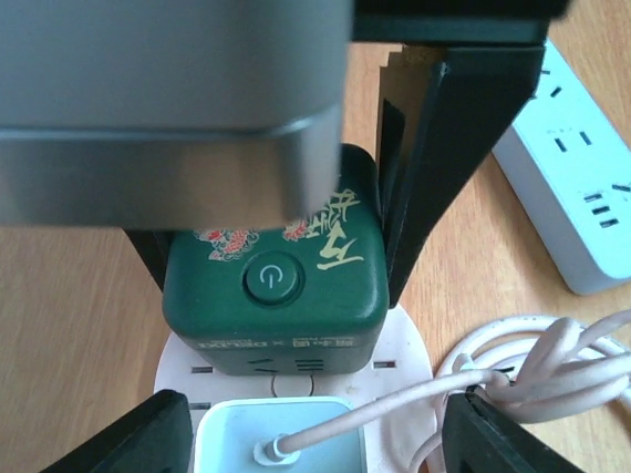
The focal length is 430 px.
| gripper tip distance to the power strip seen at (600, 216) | 6.1 inches |
